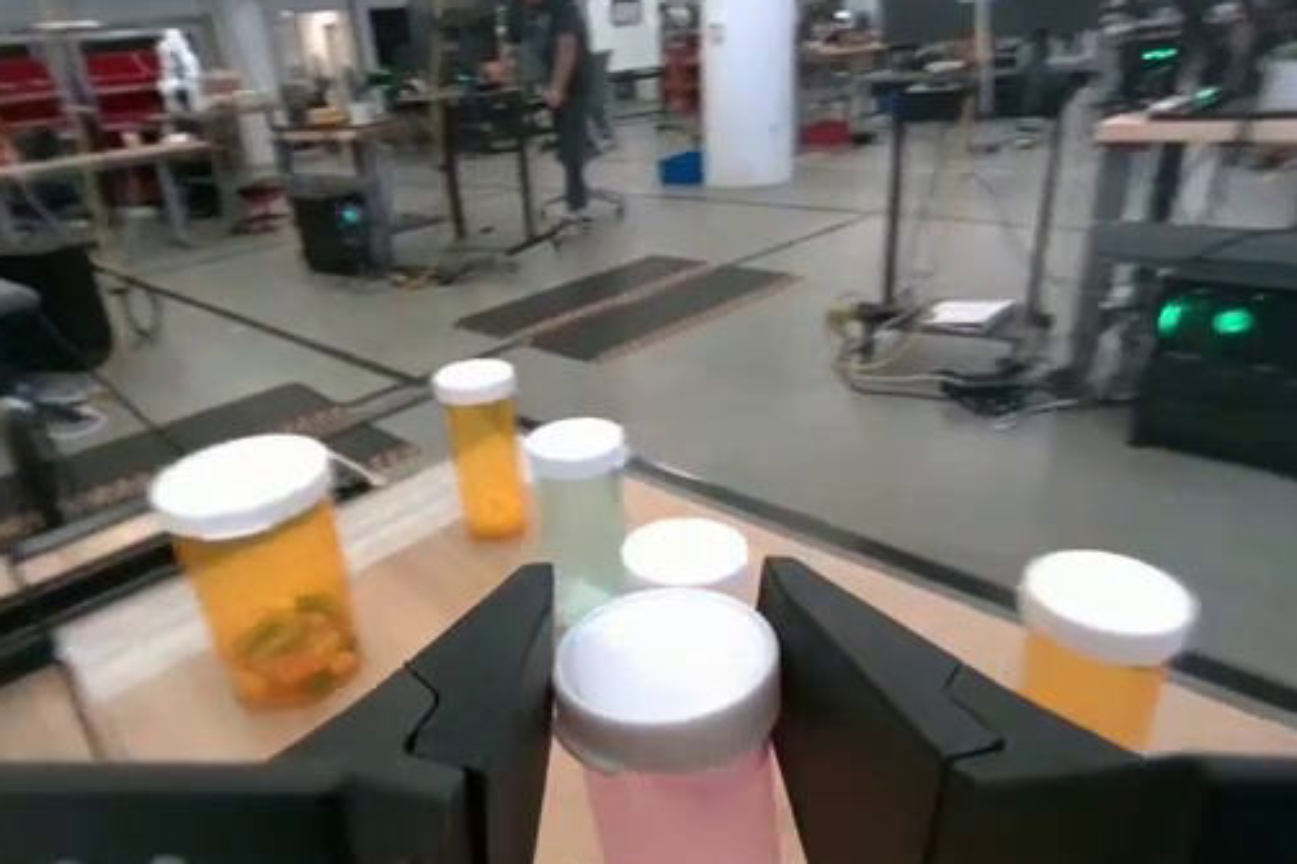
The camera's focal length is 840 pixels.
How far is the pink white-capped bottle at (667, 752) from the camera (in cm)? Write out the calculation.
Actual span ≈ 2.2 cm
Opposite edges: (574, 753), (773, 751)
Apparent span = √((773 − 574)² + (753 − 751)²) = 199 px
Depth = focal length × actual span ÷ apparent span = 840 × 2.2 ÷ 199 = 9.3 cm
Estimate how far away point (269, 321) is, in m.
4.078
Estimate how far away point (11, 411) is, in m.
1.170
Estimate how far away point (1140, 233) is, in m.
2.329
